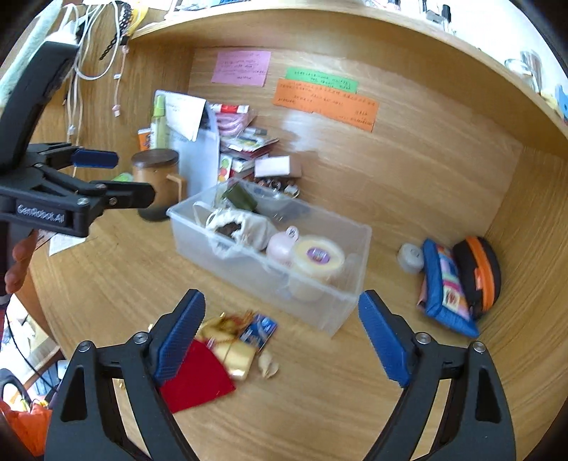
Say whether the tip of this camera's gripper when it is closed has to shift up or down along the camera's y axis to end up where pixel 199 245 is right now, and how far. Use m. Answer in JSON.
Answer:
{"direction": "up", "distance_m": 0.024}

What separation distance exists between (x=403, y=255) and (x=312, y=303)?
0.262 meters

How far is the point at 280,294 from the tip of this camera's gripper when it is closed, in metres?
0.119

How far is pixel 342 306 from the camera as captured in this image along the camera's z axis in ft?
0.687

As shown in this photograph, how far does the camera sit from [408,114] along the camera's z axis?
0.300 meters

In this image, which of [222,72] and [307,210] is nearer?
[307,210]

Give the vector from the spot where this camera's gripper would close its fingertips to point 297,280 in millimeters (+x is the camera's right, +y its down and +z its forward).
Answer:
(16, 9, 90)

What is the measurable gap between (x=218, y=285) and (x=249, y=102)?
0.387m

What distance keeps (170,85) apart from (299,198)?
1.409 feet

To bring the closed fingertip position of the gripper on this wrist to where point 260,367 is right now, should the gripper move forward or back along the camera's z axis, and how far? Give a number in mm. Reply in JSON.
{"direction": "forward", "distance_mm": 59}

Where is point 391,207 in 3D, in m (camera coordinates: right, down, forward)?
(0.222, -0.056, 0.397)

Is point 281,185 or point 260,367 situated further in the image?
point 281,185

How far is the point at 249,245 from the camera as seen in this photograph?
1.036 feet

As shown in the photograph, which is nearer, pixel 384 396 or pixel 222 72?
pixel 384 396

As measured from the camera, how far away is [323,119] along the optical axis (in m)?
0.376

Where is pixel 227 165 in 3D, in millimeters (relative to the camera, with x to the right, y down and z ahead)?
(-98, -130, 378)

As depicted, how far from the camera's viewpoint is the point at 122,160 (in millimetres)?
381

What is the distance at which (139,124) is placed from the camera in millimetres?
377

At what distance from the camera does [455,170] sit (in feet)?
0.986

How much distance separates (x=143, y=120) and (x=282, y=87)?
1.057ft

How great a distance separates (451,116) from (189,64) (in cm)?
60.4

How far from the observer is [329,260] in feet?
0.841

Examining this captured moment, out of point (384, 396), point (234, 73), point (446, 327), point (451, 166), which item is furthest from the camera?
point (234, 73)

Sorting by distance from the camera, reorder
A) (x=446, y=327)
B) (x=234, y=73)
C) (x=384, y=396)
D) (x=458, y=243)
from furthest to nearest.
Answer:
1. (x=234, y=73)
2. (x=458, y=243)
3. (x=446, y=327)
4. (x=384, y=396)

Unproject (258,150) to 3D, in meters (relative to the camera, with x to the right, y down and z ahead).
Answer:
(-0.042, -0.165, 0.398)

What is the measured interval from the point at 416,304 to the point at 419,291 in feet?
0.132

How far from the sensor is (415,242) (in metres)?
0.402
